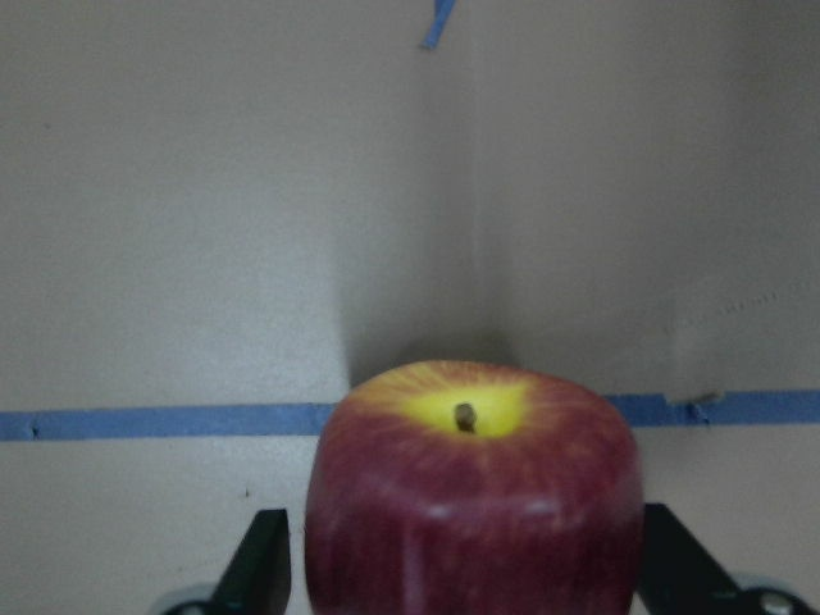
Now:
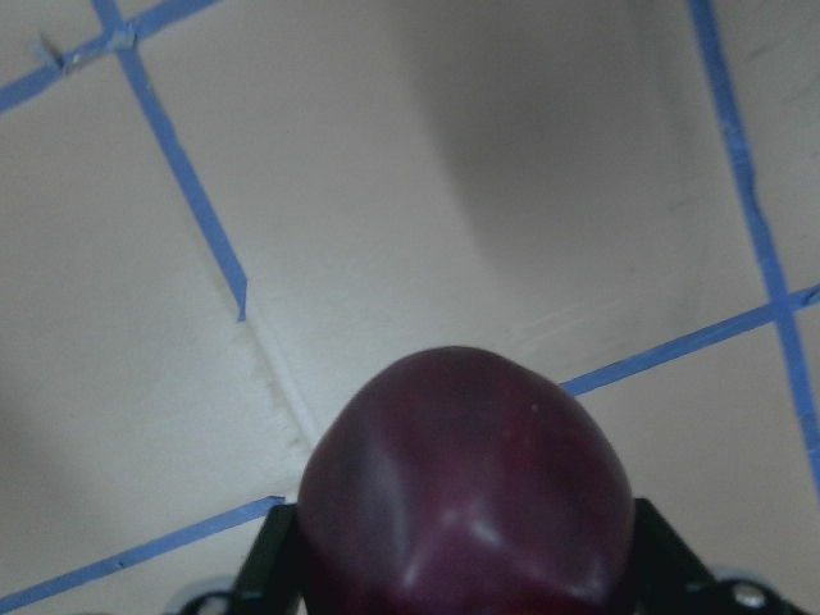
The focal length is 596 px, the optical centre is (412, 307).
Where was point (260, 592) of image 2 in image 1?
on the gripper
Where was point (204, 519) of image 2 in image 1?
[205, 405]
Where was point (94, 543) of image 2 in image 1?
[0, 379]
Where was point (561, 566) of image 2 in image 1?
moved
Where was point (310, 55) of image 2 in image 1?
out of view
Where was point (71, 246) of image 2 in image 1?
out of view
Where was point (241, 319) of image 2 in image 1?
[427, 47]
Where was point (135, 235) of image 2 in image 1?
out of view
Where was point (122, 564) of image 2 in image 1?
[34, 433]
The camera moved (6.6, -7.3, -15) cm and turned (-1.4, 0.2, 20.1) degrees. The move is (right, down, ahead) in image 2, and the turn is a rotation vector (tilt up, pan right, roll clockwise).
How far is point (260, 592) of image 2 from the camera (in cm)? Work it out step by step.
In image 1: it moves with the camera, so can't triangulate
Depth by eye ≈ 11.2 cm
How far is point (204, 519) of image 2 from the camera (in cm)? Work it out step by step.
In image 1: (205, 405)
Lens distortion: small
Without the rotation = (205, 405) rotated by (1.4, -0.2, -20.1) degrees = (247, 456)
Disparity in y = 456 − 519 = -63 px
Pixels from centre = 456 − 307 = 149 px
Depth = (focal length × move down − pixels from centre × move ahead) / disparity = (596 × (-7.3) − 149 × (-15)) / (-63) = (-4350.8 − (-2235)) / (-63) = -2115.8 / (-63) = 33.6 cm
